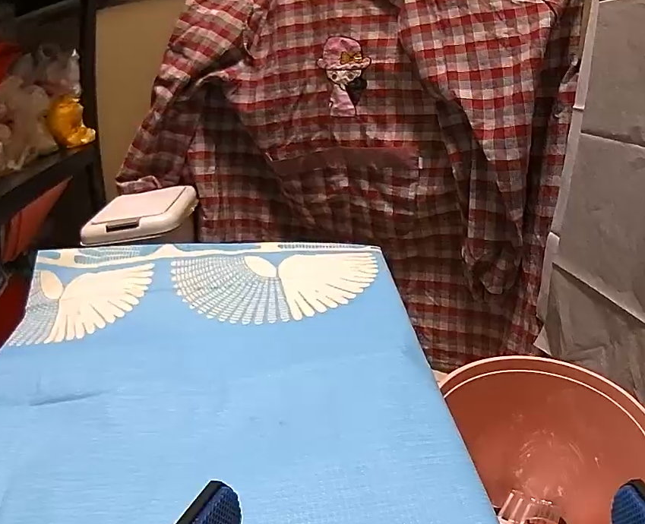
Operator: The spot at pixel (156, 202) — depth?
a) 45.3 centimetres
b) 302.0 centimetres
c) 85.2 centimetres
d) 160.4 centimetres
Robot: c) 85.2 centimetres
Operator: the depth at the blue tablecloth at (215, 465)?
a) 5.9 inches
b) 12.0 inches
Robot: b) 12.0 inches
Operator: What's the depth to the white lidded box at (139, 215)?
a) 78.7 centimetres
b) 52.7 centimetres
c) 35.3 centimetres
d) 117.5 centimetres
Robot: a) 78.7 centimetres
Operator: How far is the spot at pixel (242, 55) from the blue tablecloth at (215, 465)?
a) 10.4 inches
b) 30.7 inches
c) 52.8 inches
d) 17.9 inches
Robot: b) 30.7 inches
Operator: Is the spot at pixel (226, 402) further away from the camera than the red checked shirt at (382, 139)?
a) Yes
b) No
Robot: b) No
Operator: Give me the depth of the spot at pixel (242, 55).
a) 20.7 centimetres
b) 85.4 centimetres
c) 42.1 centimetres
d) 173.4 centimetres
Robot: b) 85.4 centimetres
